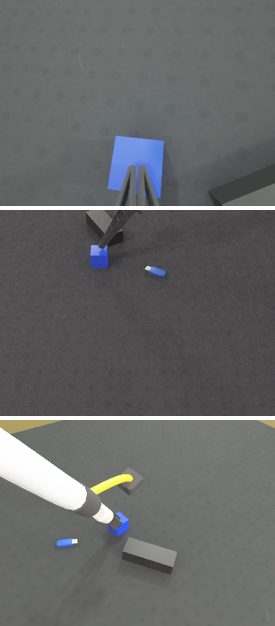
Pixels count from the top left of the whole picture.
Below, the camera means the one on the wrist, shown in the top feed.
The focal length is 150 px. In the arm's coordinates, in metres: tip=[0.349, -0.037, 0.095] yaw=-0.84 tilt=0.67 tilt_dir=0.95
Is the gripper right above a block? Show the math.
Block: at (136, 156)
Spot straight below the gripper: (139, 170)
Gap right in the image ≈ -0.002 m
Gap up in the image ≈ 0.008 m
Image right, in the arm's axes = (cos(yaw), sin(yaw)) = (cos(-0.84), sin(-0.84)) = (0.667, -0.745)
Image up, in the arm's axes = (-sin(yaw), cos(yaw)) = (0.745, 0.667)
Move = gap right · image right + gap up · image up = -0.002 · (0.667, -0.745) + 0.008 · (0.745, 0.667) = (0.005, 0.007) m
Goal = tip + move = (0.349, -0.037) + (0.005, 0.007) = (0.354, -0.030) m
Distance to move = √(0.005² + 0.007²) = 0.009 m
Lined up (within 0.02 m)? 0.009 < 0.02, so yes
